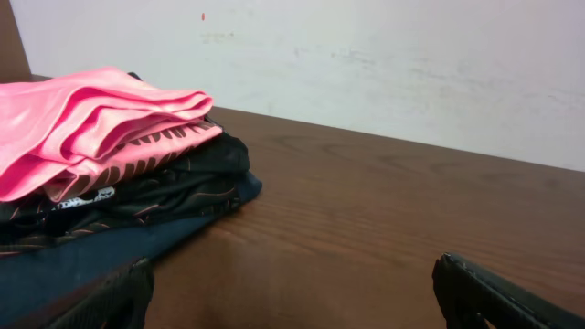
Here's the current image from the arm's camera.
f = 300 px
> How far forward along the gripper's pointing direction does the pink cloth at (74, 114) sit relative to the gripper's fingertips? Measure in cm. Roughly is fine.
12 cm
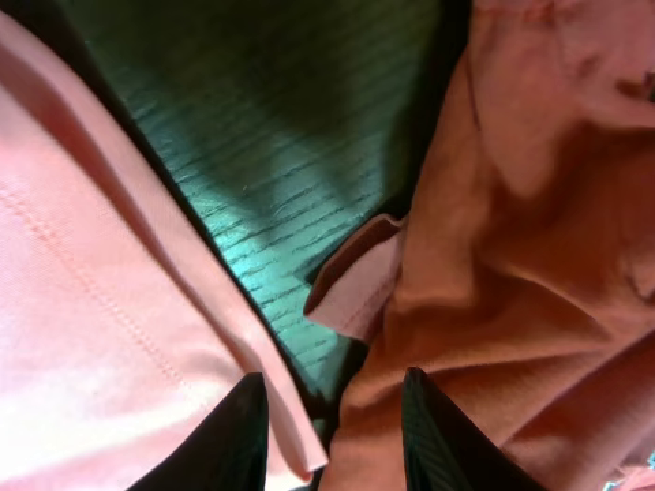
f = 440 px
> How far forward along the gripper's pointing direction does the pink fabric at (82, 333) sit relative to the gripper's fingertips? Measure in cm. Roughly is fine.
2 cm
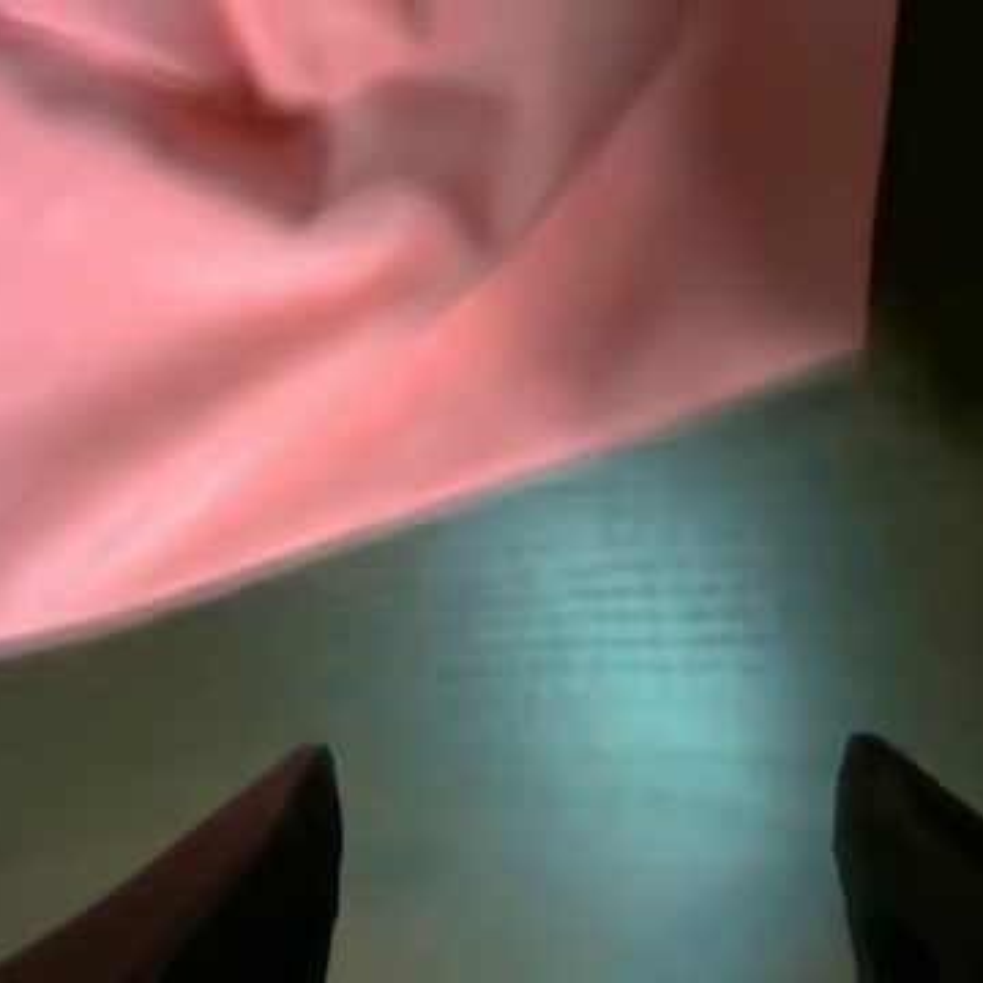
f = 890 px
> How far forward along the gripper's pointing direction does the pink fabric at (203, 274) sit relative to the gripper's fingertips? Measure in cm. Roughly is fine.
7 cm
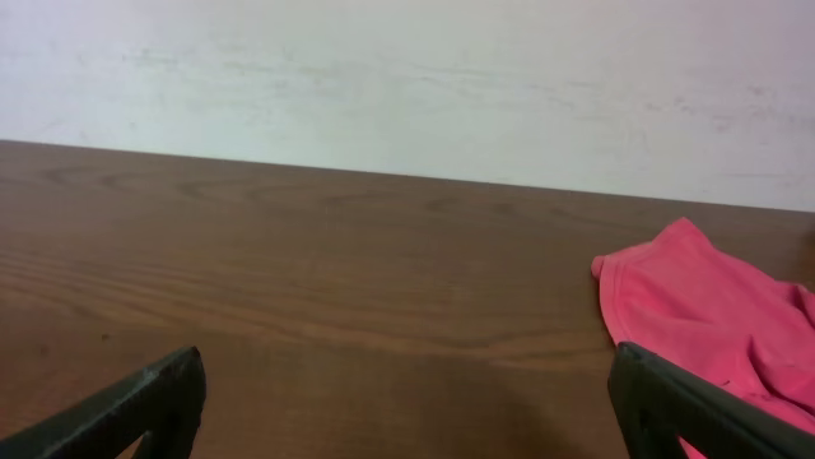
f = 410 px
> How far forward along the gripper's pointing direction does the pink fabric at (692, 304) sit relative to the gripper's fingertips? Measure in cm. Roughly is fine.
23 cm
